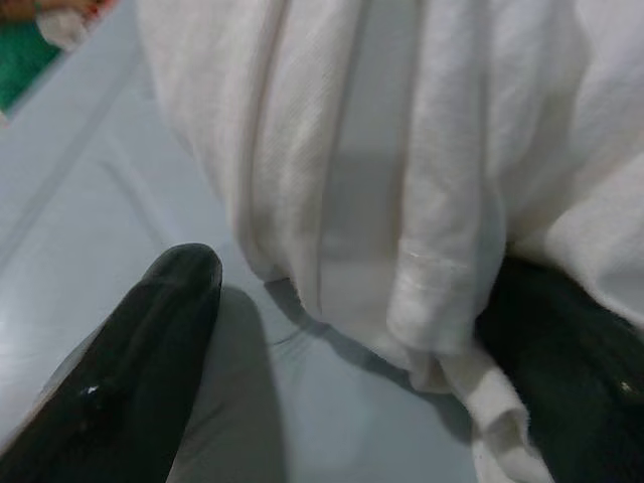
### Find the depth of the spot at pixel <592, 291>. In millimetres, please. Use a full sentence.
The spot at pixel <592, 291> has a depth from the camera of 70 millimetres.

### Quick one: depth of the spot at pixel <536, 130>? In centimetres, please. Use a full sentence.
The distance between the lens and the spot at pixel <536, 130> is 6.5 centimetres.

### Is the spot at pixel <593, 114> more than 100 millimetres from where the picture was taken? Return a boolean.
False

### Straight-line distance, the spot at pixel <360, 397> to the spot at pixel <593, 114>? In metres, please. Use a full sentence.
The spot at pixel <360, 397> and the spot at pixel <593, 114> are 0.071 metres apart.

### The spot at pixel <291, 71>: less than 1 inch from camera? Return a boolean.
False

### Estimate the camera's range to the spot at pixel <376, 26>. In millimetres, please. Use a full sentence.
The camera sees the spot at pixel <376, 26> at a depth of 59 millimetres.

